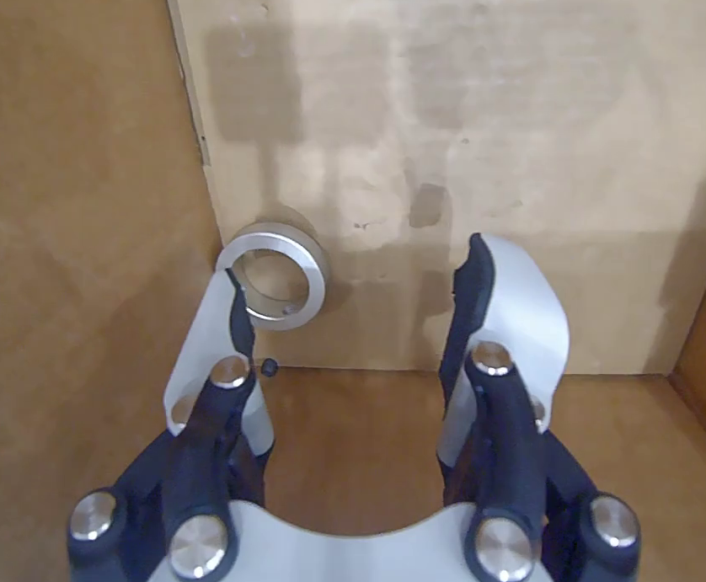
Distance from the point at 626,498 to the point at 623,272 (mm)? Straight line: 90 mm.
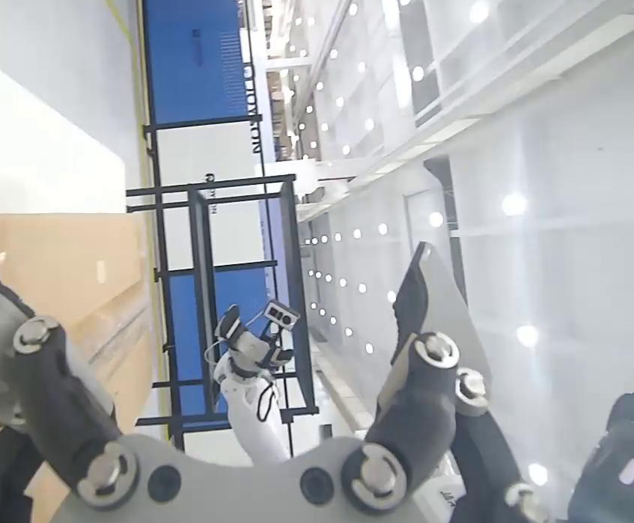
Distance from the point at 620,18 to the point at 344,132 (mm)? Straight line: 3646 mm.
